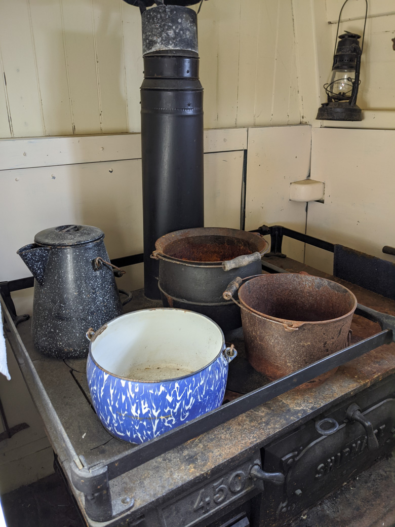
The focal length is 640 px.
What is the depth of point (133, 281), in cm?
164.5
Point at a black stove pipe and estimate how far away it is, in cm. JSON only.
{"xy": [170, 131], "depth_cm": 130.6}
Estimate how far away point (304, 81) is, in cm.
177.2
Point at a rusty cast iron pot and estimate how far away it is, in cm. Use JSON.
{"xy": [293, 321], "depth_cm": 106.4}
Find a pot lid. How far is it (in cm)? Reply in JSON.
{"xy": [68, 235], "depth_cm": 118.3}
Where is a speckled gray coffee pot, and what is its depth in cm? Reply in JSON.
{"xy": [69, 288], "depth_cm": 117.2}
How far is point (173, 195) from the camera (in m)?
1.348
